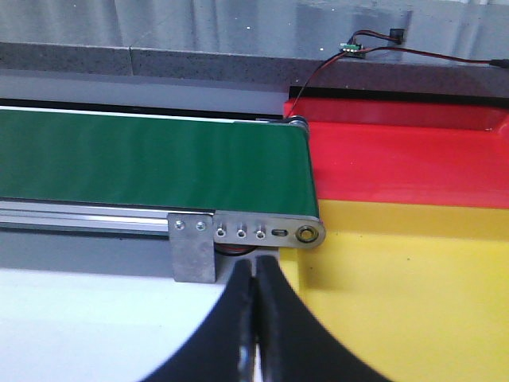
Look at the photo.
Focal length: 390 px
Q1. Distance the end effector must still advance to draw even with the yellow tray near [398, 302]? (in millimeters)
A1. approximately 150 millimeters

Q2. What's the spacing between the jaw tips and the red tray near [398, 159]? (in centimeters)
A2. approximately 41.1 centimeters

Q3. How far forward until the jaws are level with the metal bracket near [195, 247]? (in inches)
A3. approximately 6.5 inches

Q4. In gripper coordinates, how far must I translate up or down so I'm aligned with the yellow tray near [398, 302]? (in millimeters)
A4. down 122 millimeters

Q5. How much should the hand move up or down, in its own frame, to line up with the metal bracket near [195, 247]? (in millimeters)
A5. down 81 millimeters

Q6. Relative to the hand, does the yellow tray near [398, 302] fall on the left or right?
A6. right

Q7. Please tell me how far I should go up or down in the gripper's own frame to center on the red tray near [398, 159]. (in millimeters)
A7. down 72 millimeters

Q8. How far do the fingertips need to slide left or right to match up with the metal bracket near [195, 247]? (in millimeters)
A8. left 46 millimeters

